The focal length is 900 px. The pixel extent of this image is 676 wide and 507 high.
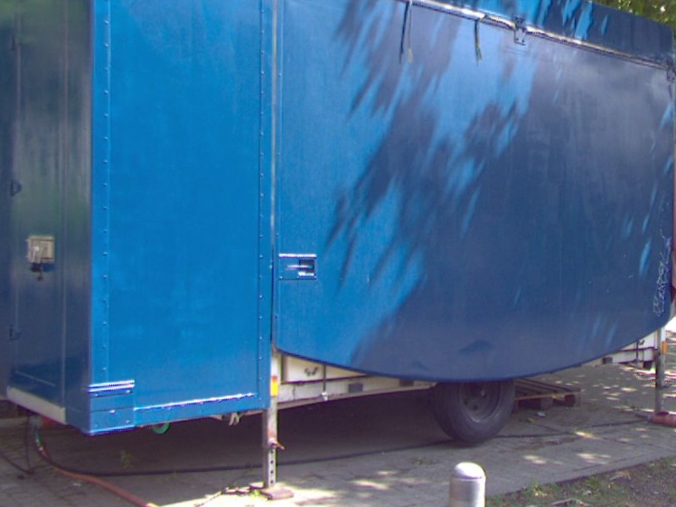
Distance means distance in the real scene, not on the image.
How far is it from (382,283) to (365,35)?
52.3 inches

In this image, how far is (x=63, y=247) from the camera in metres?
4.45

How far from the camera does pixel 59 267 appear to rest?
4.54 meters

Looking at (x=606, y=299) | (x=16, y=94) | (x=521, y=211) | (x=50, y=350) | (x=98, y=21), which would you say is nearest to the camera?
(x=98, y=21)

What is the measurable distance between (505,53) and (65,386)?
3219 mm

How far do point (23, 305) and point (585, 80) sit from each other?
3.85m

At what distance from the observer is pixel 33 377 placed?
194 inches

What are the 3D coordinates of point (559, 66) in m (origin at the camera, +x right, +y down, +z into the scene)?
(1.49, -1.21, 5.92)

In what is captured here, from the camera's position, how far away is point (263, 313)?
4.63 metres

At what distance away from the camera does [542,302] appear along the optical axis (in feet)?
19.3

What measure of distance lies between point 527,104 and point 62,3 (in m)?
2.89

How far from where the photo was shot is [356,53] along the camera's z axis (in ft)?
16.2

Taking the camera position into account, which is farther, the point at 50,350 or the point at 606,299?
the point at 606,299

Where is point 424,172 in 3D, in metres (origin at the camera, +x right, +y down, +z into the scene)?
(0.51, -0.46, 5.22)

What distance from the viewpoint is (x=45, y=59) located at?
15.0ft

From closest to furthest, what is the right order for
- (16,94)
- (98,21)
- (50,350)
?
(98,21)
(50,350)
(16,94)

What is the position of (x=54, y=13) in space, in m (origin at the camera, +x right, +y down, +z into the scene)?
(-1.36, -1.12, 4.51)

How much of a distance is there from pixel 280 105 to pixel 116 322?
1.34 meters

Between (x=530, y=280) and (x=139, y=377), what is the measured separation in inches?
106

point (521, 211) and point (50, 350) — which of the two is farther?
point (521, 211)

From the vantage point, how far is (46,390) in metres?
4.65

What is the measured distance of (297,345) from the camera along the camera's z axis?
15.5ft
